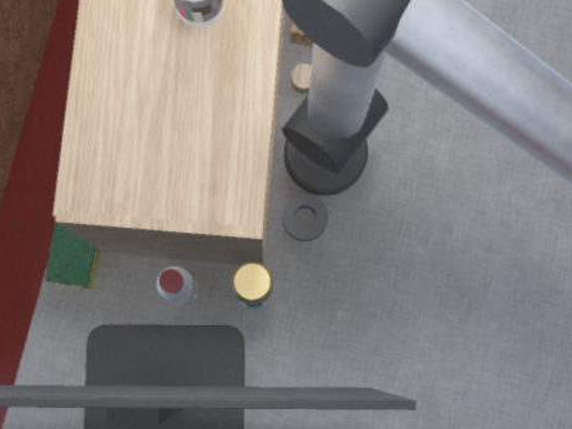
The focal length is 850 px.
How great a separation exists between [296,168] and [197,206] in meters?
0.29

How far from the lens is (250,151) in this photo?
94.1 centimetres

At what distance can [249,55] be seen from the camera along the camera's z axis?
960 millimetres

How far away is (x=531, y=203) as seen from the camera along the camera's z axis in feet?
4.03

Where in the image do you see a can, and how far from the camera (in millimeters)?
(252, 284), 1066 millimeters

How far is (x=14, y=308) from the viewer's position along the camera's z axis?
1.91 metres

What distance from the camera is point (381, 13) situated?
2.098 ft

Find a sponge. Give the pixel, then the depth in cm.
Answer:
(71,259), 116.7 cm

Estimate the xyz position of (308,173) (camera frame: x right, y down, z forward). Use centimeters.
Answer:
(3.1, -5.8, 119.3)

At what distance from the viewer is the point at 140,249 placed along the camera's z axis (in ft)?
3.67

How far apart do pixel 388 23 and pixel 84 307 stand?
707 millimetres

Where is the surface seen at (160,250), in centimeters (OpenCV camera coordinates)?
(-16.5, 4.8, 111.5)

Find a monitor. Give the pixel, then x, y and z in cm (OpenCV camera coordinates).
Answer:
[153,367], at (-18.4, 21.1, 116.8)

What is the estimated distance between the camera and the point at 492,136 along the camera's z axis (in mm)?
1243

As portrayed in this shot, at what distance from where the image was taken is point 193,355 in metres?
1.17

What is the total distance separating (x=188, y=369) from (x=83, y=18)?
1.616ft
